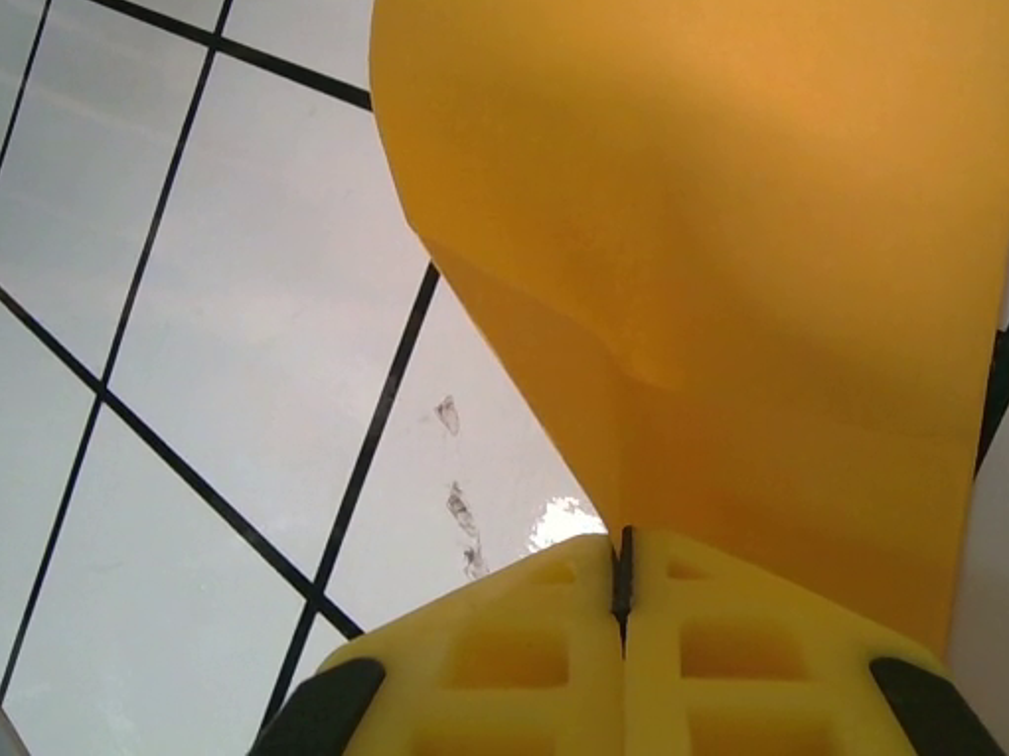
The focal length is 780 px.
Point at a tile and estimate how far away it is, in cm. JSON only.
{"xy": [115, 79], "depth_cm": 22.7}
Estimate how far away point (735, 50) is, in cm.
12.0
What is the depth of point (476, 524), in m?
0.143
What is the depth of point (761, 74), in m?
0.118
